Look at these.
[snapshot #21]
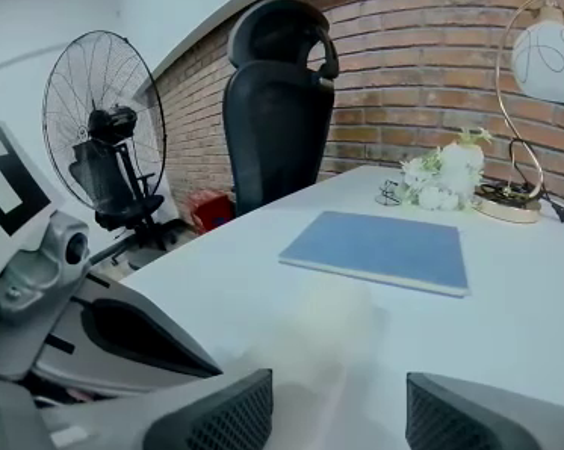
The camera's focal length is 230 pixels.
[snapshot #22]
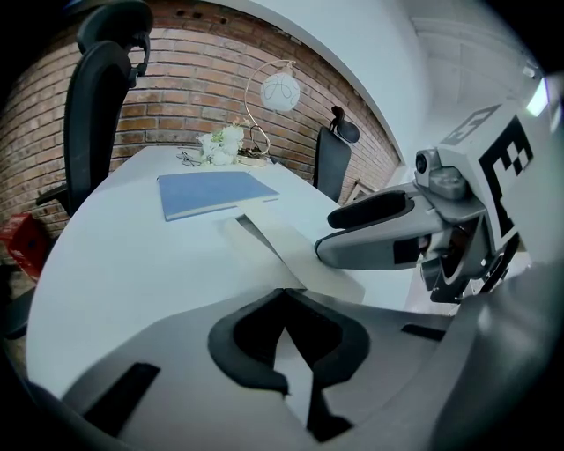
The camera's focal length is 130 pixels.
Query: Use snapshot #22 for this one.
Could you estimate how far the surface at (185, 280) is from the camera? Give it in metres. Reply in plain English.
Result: Its depth is about 0.097 m.
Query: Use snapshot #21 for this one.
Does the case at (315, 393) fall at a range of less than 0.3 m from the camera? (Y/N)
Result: Y
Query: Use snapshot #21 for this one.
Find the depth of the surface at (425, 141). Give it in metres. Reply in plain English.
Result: Looks like 0.573 m.
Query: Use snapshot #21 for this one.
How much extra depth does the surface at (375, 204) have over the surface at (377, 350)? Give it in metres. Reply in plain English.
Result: That's about 0.255 m.
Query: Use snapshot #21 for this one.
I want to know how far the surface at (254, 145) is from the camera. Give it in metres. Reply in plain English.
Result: The depth is 0.404 m.
